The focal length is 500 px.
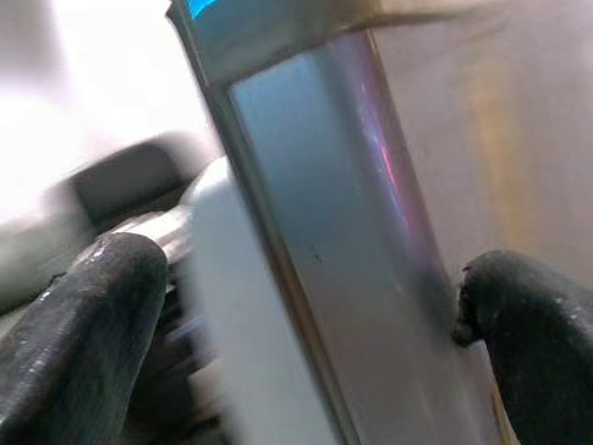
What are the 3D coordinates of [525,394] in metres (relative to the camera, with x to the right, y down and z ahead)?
(0.037, 0.028, 0.079)

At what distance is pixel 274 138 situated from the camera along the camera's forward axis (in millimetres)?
94

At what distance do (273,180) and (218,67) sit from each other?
0.024 meters

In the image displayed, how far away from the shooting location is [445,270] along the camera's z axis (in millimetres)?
100

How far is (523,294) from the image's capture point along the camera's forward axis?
0.079 m

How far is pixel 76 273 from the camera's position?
0.076 meters

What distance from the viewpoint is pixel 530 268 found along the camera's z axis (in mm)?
83

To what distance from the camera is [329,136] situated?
9.0 cm

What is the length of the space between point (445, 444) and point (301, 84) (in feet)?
0.259

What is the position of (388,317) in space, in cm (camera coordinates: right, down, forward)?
(1.8, 1.9, 9.8)

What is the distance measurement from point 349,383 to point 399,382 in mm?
11

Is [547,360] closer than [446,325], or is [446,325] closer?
[547,360]

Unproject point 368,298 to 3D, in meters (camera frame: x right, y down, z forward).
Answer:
(0.014, 0.015, 0.098)

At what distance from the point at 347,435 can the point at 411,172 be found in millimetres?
60

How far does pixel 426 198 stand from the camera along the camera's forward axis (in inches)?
3.93

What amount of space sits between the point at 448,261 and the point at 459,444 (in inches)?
1.52

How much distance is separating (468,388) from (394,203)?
0.042m

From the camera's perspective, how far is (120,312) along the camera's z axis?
0.247 feet

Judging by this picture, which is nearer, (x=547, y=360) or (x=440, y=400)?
(x=547, y=360)

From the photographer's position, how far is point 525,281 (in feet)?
0.264
